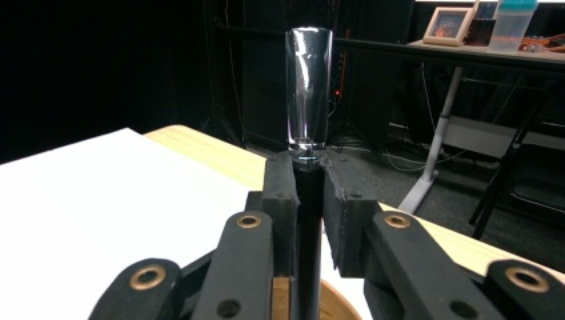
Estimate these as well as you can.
Question: Which one is more distant from the lens: the spot at 347,138 or the spot at 183,118?
Answer: Farther: the spot at 347,138

Question: I'm wondering how far the spot at 405,196 is from the spot at 277,270.
Answer: That's roughly 156 centimetres.

Question: how far away is the spot at 277,270 from the camera in this shot
Answer: 8 centimetres, roughly.

Question: Along the viewing direction, how far away is the spot at 405,196?
Answer: Roughly 149 centimetres.

Question: What's nearer the camera in this picture, the spot at 405,31 or the spot at 19,64?
Answer: That's the spot at 19,64.

